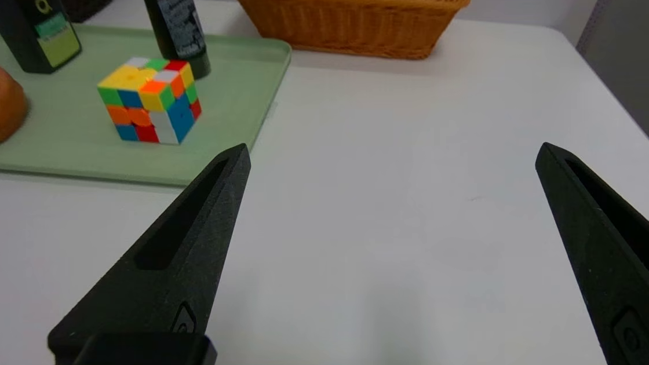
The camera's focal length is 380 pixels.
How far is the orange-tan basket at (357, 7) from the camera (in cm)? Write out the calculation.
Physical size ≈ 24.9 cm
Opposite edges: (244, 9), (459, 9)
Size in pixels = 459 - 244 = 215 px
Depth = focal length · physical size / size in pixels = 380 · 24.9 / 215 = 44.0 cm
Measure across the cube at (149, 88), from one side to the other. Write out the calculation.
Physical size ≈ 7.4 cm
Opposite edges: (146, 142), (152, 59)
Size in pixels = √((152 - 146)² + (142 - 59)²) = 83 px
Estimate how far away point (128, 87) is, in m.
0.301
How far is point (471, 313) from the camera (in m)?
0.237
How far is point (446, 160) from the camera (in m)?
0.342
